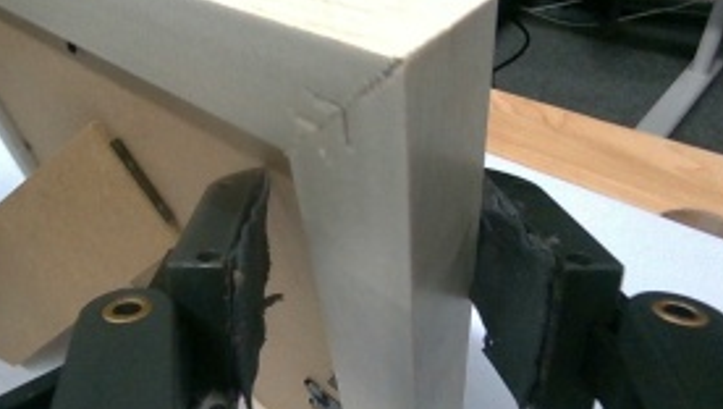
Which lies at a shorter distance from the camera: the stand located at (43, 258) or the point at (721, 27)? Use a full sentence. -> The stand located at (43, 258) and the point at (721, 27) differ in depth, and the closer of them is the stand located at (43, 258).
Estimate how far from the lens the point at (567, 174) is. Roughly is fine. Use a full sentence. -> The camera sees the point at (567, 174) at a depth of 38 cm.
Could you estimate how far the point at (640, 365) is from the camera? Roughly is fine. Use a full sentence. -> The point at (640, 365) appears at a camera distance of 6 cm.
